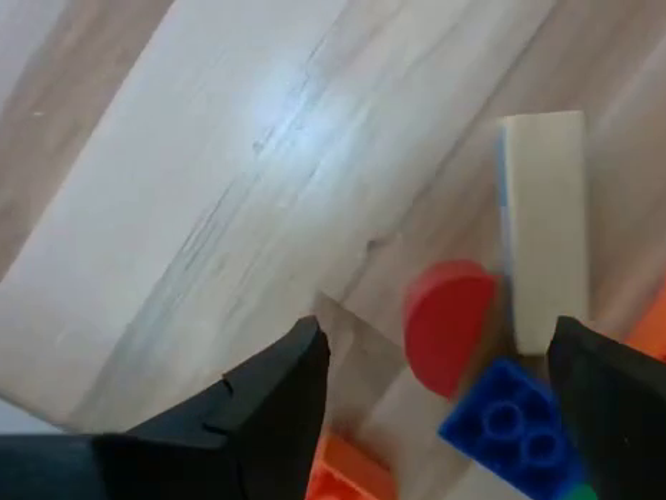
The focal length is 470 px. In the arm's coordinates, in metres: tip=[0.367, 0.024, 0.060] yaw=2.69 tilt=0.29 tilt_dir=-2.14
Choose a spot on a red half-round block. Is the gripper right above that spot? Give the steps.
Red half-round block: at (443, 323)
Where the gripper would land: (427, 324)
Error right in the image ~ 0.004 m
Error up in the image ~ 0.000 m
Image right, in the arm's axes = (cos(yaw), sin(yaw)) = (cos(2.69), sin(2.69)) = (-0.900, 0.436)
Image up, in the arm's axes = (-sin(yaw), cos(yaw)) = (-0.436, -0.900)
Move = error right * image right + error up * image up = 0.004 * (-0.900, 0.436) + 0.000 * (-0.436, -0.900) = (-0.004, 0.002) m
Goal = tip + move = (0.367, 0.024) + (-0.004, 0.002) = (0.363, 0.026) m
Distance to move = sqrt((-0.004)**2 + 0.002**2) = 0.004 m
Lined up (within 0.02 m)? 0.004 < 0.02, so yes
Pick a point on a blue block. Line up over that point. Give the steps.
Blue block: at (507, 427)
Where the gripper would land: (427, 324)
Error right in the image ~ 0.028 m
Error up in the image ~ -0.037 m
Image right, in the arm's axes = (cos(yaw), sin(yaw)) = (cos(2.69), sin(2.69)) = (-0.900, 0.436)
Image up, in the arm's axes = (-sin(yaw), cos(yaw)) = (-0.436, -0.900)
Move = error right * image right + error up * image up = 0.028 * (-0.900, 0.436) + (-0.037) * (-0.436, -0.900) = (-0.009, 0.046) m
Goal = tip + move = (0.367, 0.024) + (-0.009, 0.046) = (0.358, 0.070) m
Distance to move = sqrt((-0.009)**2 + 0.046**2) = 0.047 m
Lined up before the move (within 0.02 m)? 0.047 >= 0.02, so no
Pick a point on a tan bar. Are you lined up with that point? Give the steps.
Tan bar: at (544, 228)
Where the gripper would land: (427, 324)
Error right in the image ~ 0.038 m
Error up in the image ~ 0.027 m
Image right, in the arm's axes = (cos(yaw), sin(yaw)) = (cos(2.69), sin(2.69)) = (-0.900, 0.436)
Image up, in the arm's axes = (-sin(yaw), cos(yaw)) = (-0.436, -0.900)
Move = error right * image right + error up * image up = 0.038 * (-0.900, 0.436) + 0.027 * (-0.436, -0.900) = (-0.046, -0.008) m
Goal = tip + move = (0.367, 0.024) + (-0.046, -0.008) = (0.321, 0.016) m
Distance to move = sqrt((-0.046)**2 + (-0.008)**2) = 0.047 m
Lined up (within 0.02 m)? 0.047 >= 0.02, so no
